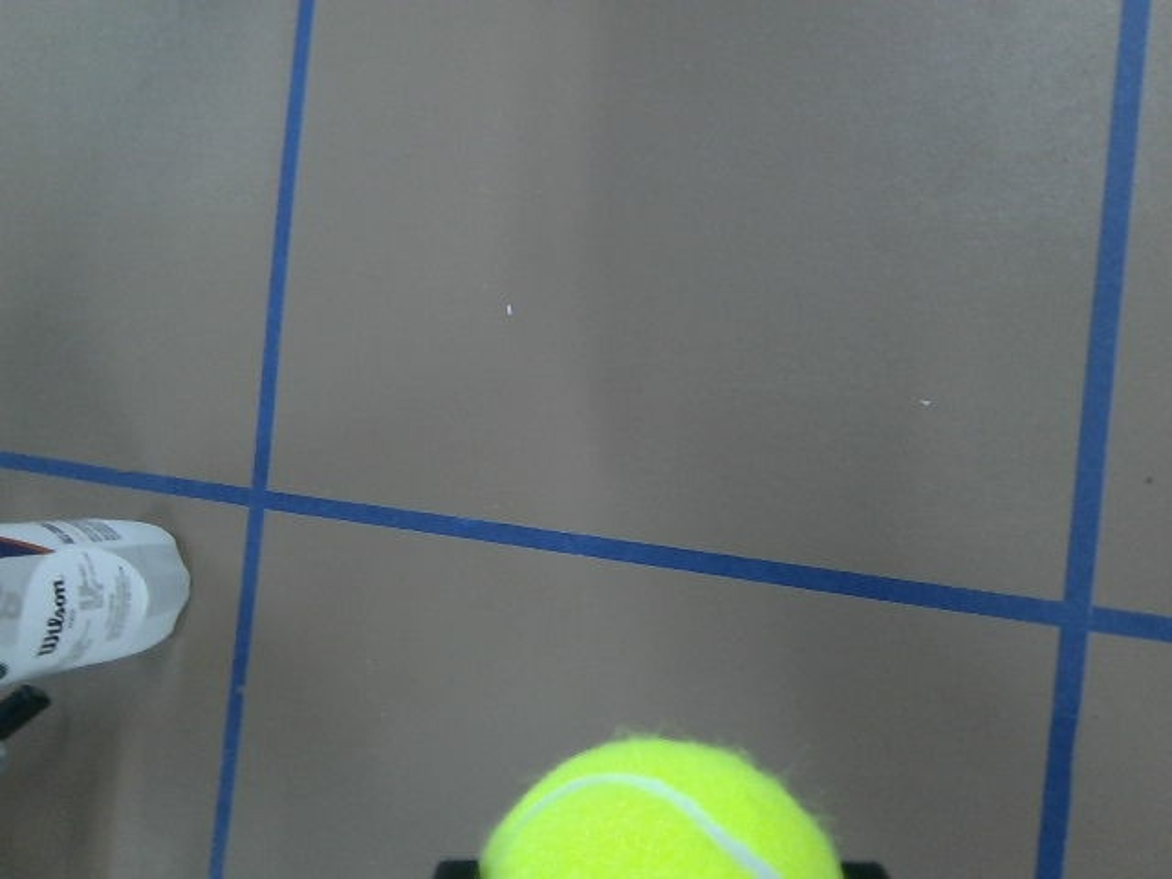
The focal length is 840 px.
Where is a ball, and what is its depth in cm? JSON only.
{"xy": [636, 806], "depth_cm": 13.2}
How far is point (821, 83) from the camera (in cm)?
38.7
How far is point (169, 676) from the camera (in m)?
0.490
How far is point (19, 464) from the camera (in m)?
0.536
